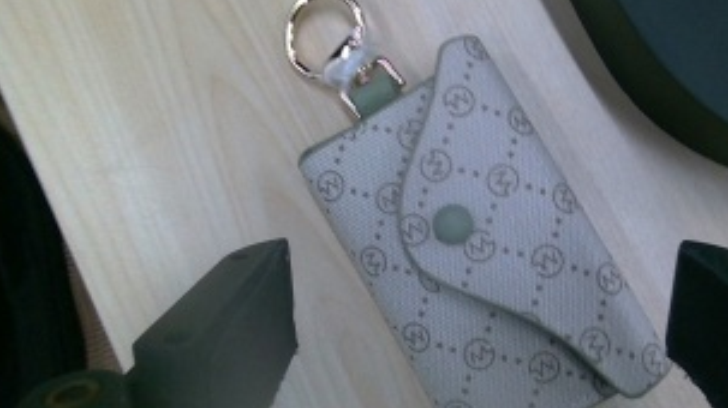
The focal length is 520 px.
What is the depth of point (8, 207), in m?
0.23
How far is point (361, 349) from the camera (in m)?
0.17
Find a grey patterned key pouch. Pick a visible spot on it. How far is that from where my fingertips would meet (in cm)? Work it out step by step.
Where the fingertips would meet: pixel (475, 267), depth ~ 11.2 cm
Grey patterned key pouch: pixel (486, 267), depth ~ 13.5 cm
Ahead = object depth - fingertip depth = 13.5 - 11.2 = 2.3 cm
Right of the fingertips ~ 0.5 cm
Down from the fingertips ~ 0.1 cm
Distance = sqrt(ahead**2 + right**2 + down**2) = sqrt(2.3**2 + 0.5**2 + 0.1**2) = 2.4 cm
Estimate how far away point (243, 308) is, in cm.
7.6
